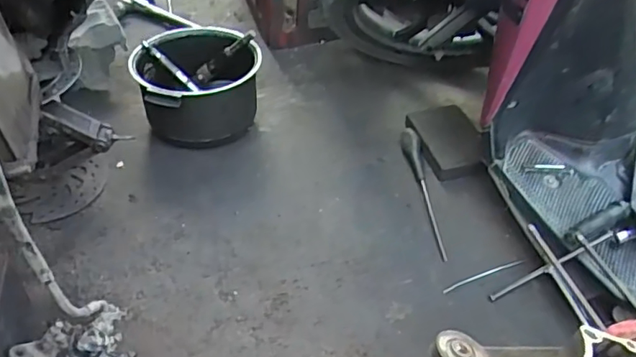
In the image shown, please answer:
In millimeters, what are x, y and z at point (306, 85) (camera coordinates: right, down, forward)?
(-26, -208, 1214)

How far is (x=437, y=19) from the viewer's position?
1.058 meters

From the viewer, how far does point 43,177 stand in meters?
0.926

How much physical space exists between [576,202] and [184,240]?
0.639 m

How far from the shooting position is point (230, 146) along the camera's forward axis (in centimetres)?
105.8

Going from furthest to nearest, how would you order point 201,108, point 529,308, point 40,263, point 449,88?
point 449,88
point 201,108
point 529,308
point 40,263

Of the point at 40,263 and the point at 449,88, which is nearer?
the point at 40,263

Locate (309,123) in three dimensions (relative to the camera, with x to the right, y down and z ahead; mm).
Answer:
(-17, -114, 1127)

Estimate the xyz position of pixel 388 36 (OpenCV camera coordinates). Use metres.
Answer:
(0.157, -0.316, 1.217)

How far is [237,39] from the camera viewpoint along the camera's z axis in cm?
106.6

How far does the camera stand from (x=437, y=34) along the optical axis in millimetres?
1019

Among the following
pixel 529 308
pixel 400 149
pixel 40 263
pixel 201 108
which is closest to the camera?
pixel 40 263

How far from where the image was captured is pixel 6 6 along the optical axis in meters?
0.640

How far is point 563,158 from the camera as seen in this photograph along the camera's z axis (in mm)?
920

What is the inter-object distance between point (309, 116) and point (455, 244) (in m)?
0.410

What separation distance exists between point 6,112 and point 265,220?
0.490 metres

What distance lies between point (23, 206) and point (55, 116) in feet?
0.563

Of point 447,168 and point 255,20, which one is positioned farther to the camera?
point 255,20

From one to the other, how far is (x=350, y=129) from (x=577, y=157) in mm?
428

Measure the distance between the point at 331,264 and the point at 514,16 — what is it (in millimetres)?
451

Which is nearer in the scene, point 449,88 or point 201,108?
point 201,108

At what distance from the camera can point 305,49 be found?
4.449ft

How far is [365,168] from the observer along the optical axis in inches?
41.25
